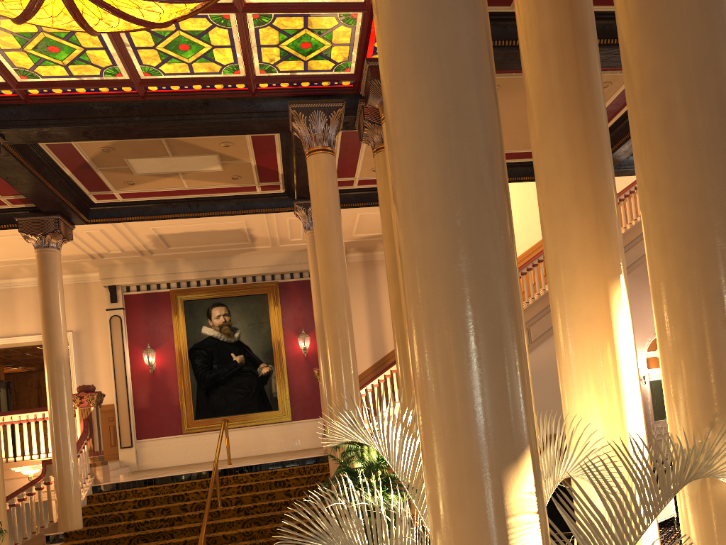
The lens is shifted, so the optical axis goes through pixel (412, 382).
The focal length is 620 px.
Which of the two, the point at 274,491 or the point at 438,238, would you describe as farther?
the point at 274,491

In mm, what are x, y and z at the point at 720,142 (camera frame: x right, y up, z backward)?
(921, 723, -1857)

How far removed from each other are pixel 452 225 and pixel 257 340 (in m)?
13.9

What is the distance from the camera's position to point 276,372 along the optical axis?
592 inches

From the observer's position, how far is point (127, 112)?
7.22m

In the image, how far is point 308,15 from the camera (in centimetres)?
615

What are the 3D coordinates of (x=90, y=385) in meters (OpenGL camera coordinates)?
(-5.72, -0.06, -10.97)

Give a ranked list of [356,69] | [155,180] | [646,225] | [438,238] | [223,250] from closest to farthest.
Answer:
1. [438,238]
2. [646,225]
3. [356,69]
4. [155,180]
5. [223,250]

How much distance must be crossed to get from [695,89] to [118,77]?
6886 millimetres

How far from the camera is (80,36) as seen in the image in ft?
19.8

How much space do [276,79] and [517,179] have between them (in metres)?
4.99

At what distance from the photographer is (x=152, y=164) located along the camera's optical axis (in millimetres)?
9053

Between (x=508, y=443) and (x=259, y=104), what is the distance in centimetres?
713

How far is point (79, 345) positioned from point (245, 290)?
4058 millimetres

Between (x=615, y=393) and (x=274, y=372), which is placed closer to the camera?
(x=615, y=393)

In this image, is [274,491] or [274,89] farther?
[274,491]

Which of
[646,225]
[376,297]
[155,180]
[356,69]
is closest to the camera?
[646,225]

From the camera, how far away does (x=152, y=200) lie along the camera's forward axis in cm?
1036

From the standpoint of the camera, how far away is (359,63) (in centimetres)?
701

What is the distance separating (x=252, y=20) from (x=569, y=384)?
546 cm

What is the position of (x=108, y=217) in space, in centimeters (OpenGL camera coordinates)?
(-512, 276, -1034)

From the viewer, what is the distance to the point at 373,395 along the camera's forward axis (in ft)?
51.4

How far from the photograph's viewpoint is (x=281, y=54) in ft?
22.1
